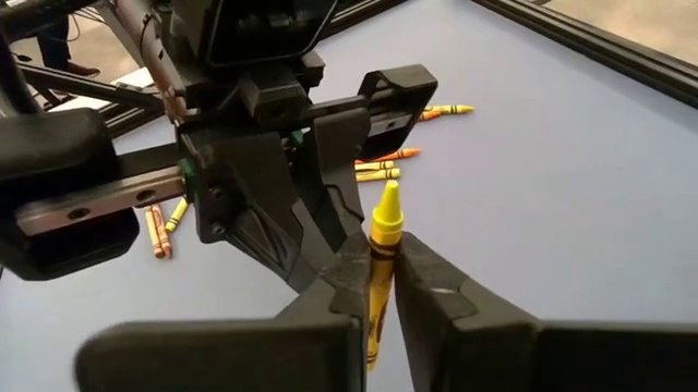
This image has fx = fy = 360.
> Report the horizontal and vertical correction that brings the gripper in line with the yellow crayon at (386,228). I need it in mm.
right by 1 / up by 13
